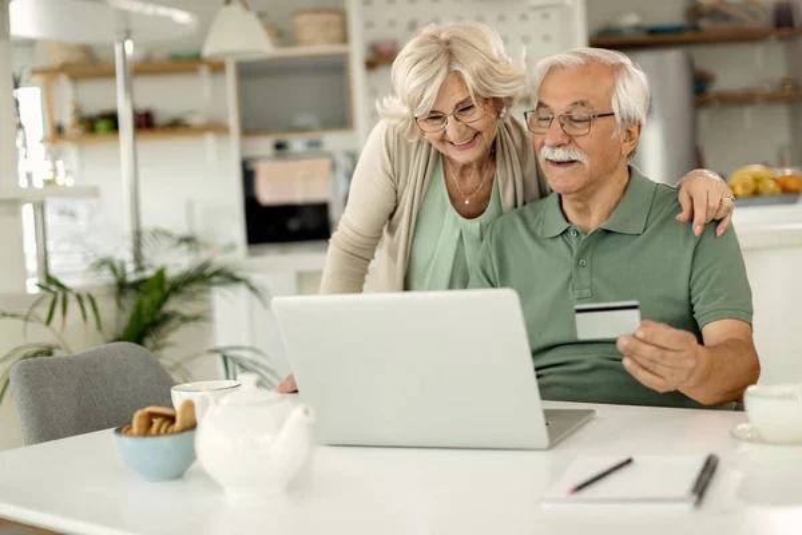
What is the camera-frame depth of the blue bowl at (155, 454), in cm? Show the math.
Edge pixels: (117, 450), (196, 453)
Actual size across the view ≈ 10.0 cm
Apparent size = √((196 − 117)² + (453 − 450)²) = 79 px
Focal length ≈ 1050 px
Distance from the camera = focal length × actual size ÷ apparent size = 1050 × 10.0 ÷ 79 = 132.9 cm
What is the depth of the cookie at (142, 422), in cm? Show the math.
Edge pixels: (141, 409), (141, 436)
Actual size across the view ≈ 3.5 cm
Apparent size = 436 − 409 = 27 px
Distance from the camera = focal length × actual size ÷ apparent size = 1050 × 3.5 ÷ 27 = 136.1 cm
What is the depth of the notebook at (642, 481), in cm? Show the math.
Edge pixels: (553, 484), (712, 481)
Actual size across the view ≈ 17.5 cm
Apparent size = √((712 − 553)² + (484 − 481)²) = 159 px
Distance from the camera = focal length × actual size ÷ apparent size = 1050 × 17.5 ÷ 159 = 115.6 cm
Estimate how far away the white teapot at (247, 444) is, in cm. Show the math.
Edge pixels: (251, 373), (251, 498)
Actual size across the view ≈ 14.4 cm
Apparent size = 498 − 373 = 125 px
Distance from the camera = focal length × actual size ÷ apparent size = 1050 × 14.4 ÷ 125 = 121.0 cm
